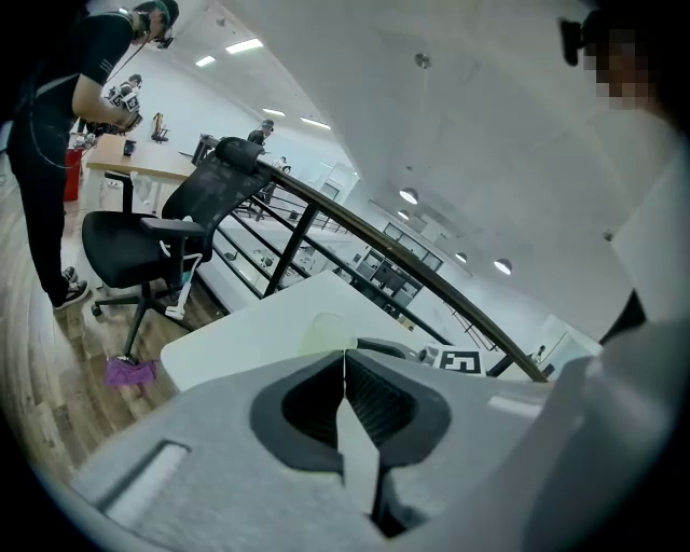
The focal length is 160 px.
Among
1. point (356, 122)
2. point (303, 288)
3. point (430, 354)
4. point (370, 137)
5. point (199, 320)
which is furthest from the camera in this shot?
point (370, 137)

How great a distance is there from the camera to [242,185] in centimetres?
72.7

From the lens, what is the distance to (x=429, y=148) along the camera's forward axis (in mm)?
2826

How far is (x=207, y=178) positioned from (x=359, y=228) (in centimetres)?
90.8

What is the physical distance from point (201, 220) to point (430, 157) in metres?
4.414

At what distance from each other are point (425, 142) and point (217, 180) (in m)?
3.934

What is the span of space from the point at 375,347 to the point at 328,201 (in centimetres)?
69.8

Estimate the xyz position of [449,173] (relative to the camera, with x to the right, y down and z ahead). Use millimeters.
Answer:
(2529, -2420, 3176)

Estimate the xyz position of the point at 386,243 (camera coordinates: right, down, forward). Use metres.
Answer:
(0.189, -0.134, 0.711)

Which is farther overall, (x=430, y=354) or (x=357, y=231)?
(x=357, y=231)

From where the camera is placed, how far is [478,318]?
62.4 centimetres

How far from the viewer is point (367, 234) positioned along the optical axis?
28.41 inches

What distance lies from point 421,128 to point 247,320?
13.315 feet

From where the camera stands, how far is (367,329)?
1.588ft

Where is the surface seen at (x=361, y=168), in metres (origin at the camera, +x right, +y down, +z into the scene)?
(0.478, -2.865, 4.012)

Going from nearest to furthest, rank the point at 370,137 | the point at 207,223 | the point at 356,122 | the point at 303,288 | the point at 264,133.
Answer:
the point at 303,288 → the point at 207,223 → the point at 264,133 → the point at 356,122 → the point at 370,137

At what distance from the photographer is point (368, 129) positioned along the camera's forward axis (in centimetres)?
267.6

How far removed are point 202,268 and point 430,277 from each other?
1.610m

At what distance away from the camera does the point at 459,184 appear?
10.827 ft

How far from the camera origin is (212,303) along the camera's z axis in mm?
1014

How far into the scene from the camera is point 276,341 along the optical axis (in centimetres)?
26.9

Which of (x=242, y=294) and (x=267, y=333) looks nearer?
(x=267, y=333)
